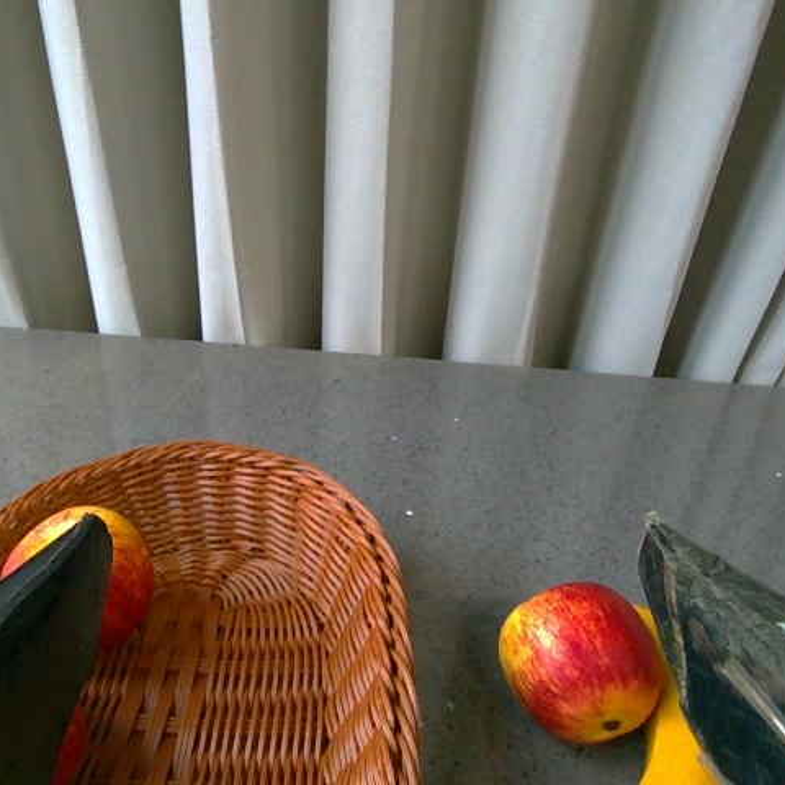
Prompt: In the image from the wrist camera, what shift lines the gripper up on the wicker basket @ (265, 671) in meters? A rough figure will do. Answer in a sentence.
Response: The planar move that aligns the end effector with the wicker basket @ (265, 671) is 0.03 metres left and 0.22 metres down.

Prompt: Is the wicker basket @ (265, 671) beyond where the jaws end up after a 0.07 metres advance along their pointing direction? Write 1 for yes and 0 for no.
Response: 1

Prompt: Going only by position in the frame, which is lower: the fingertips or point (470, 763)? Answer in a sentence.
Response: Point (470, 763) is lower in the frame.

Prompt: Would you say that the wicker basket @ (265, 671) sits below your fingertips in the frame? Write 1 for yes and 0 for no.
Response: 1.

